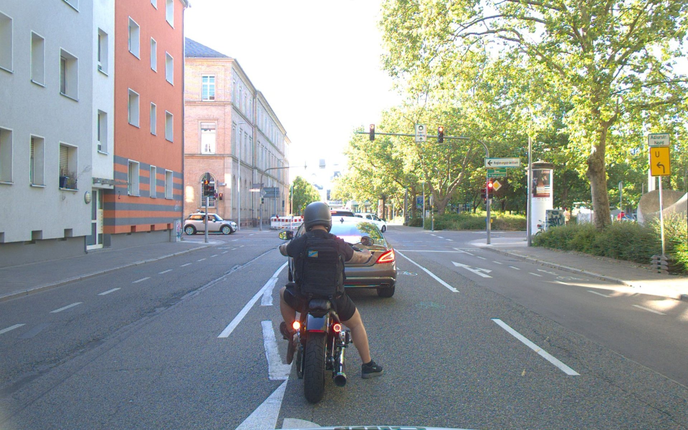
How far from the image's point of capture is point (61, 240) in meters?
18.2

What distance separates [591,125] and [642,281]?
8.29 m

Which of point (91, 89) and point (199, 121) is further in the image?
point (199, 121)

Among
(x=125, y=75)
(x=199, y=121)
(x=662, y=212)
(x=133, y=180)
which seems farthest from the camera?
(x=199, y=121)

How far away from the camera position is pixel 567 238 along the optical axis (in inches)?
908

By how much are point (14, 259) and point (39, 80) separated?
195 inches

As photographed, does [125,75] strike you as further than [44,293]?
Yes

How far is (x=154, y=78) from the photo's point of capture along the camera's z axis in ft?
86.5

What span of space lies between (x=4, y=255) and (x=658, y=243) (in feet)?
56.6

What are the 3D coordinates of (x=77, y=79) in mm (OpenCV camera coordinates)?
(-8795, -4082, 18728)

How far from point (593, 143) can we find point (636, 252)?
3.88m

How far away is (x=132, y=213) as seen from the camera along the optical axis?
2354 centimetres

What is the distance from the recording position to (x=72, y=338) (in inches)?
288

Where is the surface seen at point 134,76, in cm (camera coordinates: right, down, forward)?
(-884, -530, 2376)

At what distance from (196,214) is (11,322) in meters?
32.2

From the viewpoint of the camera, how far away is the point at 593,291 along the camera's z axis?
39.8ft

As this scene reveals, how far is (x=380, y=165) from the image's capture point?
238 feet

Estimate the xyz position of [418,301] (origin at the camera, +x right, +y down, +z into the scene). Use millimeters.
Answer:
(1222, 1513, 10224)

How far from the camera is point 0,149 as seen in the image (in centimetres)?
1491

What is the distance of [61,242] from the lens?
17919mm

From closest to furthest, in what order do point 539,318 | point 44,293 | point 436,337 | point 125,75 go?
point 436,337, point 539,318, point 44,293, point 125,75

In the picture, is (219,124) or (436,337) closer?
(436,337)

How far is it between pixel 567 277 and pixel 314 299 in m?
11.5
